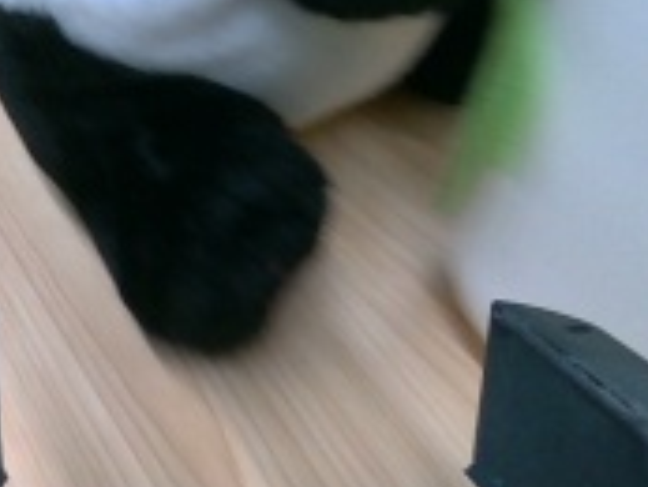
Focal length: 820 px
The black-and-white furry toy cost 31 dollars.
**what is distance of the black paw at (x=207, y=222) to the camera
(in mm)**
161 mm.

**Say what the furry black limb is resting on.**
On a light wood-grain surface.

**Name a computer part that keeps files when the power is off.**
A storage drive.

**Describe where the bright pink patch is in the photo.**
The bright patch near the top right is green, not pink.

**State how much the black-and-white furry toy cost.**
31 dollars.

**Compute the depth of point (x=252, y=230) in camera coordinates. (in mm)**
164 mm.

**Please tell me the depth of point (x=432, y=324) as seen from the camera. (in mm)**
193 mm.

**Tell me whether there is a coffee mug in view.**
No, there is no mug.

